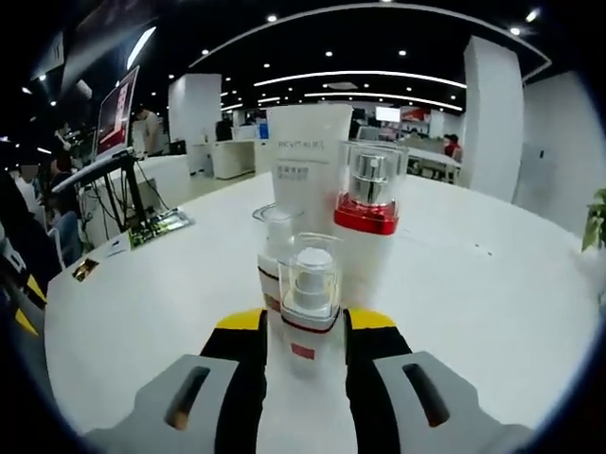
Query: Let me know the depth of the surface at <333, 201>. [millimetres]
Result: Looks like 127 mm.
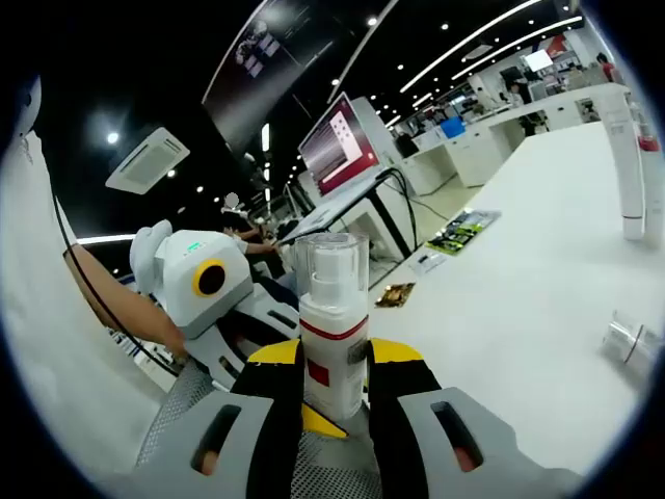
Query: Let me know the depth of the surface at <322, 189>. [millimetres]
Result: Looks like 773 mm.
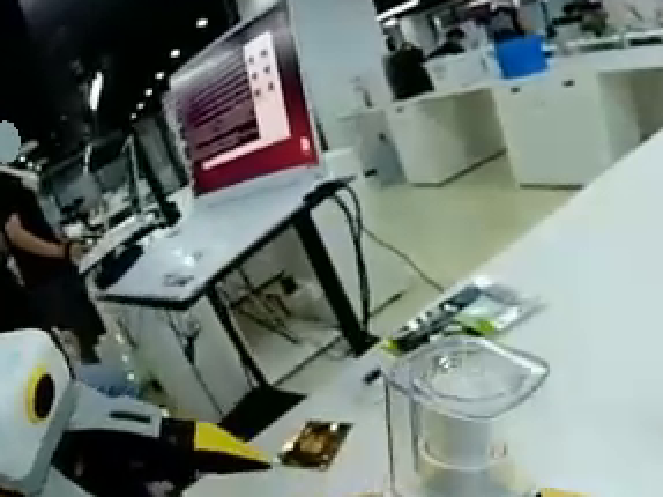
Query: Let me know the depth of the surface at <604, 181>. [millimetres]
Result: Looks like 744 mm.
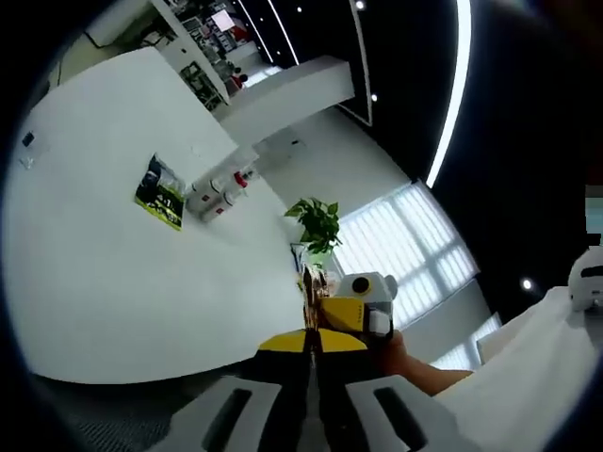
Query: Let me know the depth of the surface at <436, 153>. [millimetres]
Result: Looks like 1778 mm.
